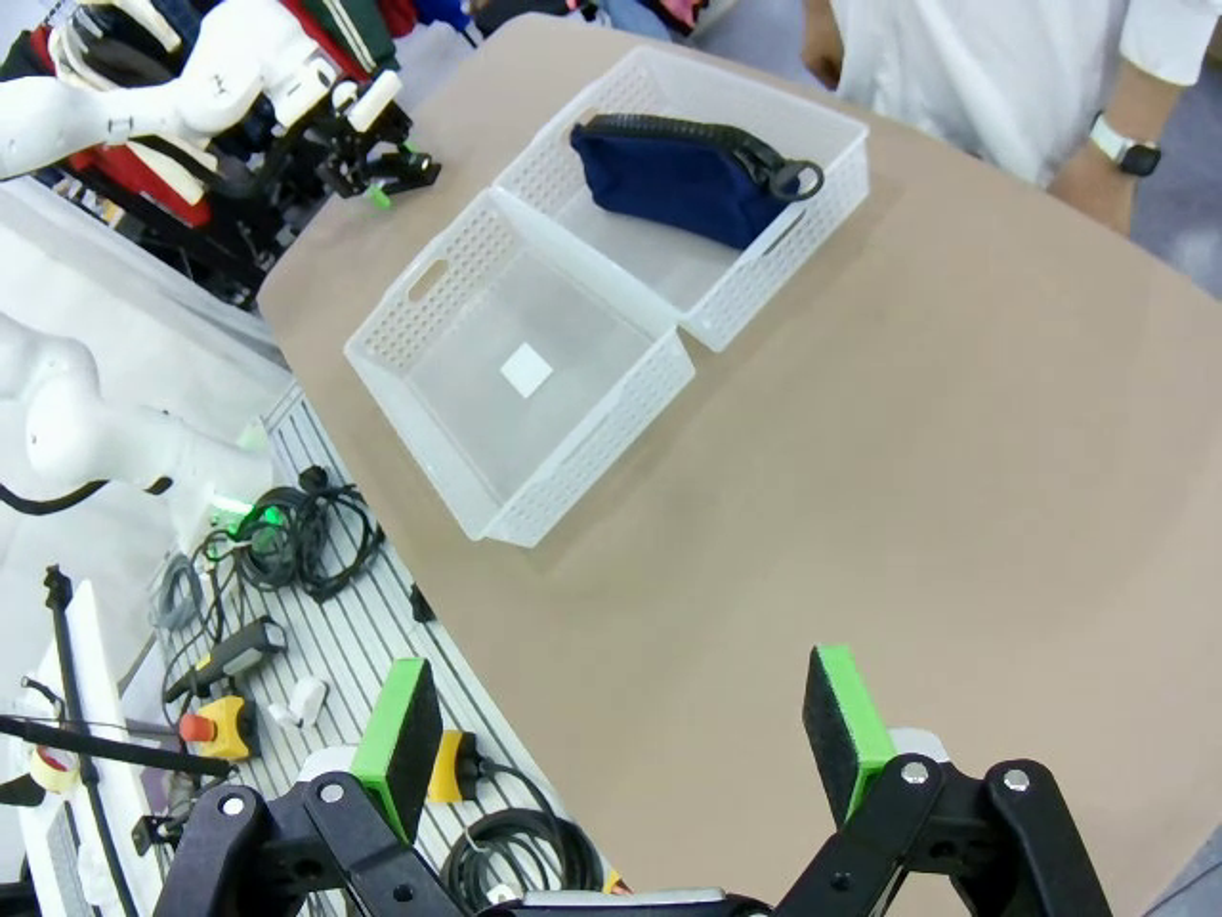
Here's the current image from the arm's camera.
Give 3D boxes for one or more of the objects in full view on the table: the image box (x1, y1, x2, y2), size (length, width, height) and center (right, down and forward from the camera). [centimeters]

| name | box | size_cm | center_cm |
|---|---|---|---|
| white plastic basket | [346, 191, 695, 546] | [31.1, 22.5, 7.4] | [-9.5, -9.4, 59.4] |

